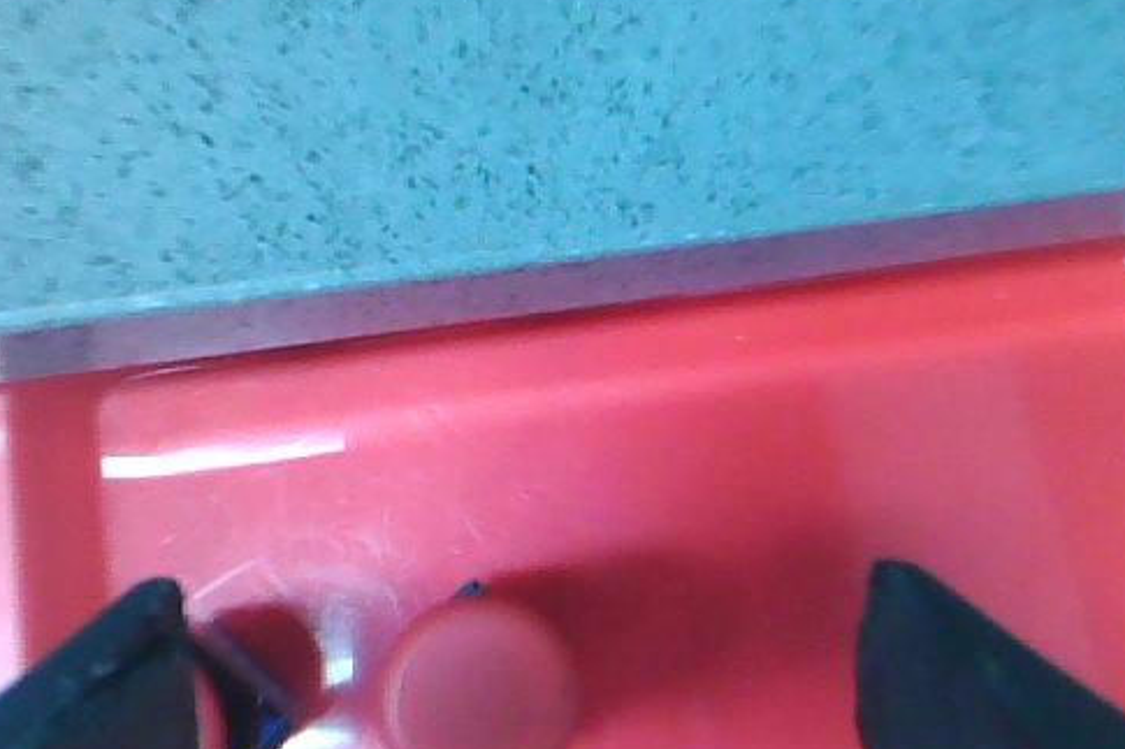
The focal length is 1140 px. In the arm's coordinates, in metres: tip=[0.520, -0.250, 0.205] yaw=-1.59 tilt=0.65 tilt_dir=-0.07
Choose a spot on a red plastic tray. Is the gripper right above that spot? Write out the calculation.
Red plastic tray: at (685, 478)
Going straight down, the gripper lands at: (529, 671)
Offset right in the picture ~ 0.043 m
Offset up in the picture ~ 0.048 m
Picture right, in the arm's axes = (cos(yaw), sin(yaw)) = (cos(-1.59), sin(-1.59)) = (-0.019, -1.000)
Picture up, in the arm's axes = (-sin(yaw), cos(yaw)) = (1.000, -0.019)
Move = offset right * picture right + offset up * picture up = 0.043 * (-0.019, -1.000) + 0.048 * (1.000, -0.019) = (0.047, -0.044) m
Goal = tip + move = (0.520, -0.250) + (0.047, -0.044) = (0.567, -0.294) m
Length of the move = sqrt(0.047**2 + (-0.044)**2) = 0.064 m
Lined up (within 0.02 m)? 0.064 >= 0.02, so no
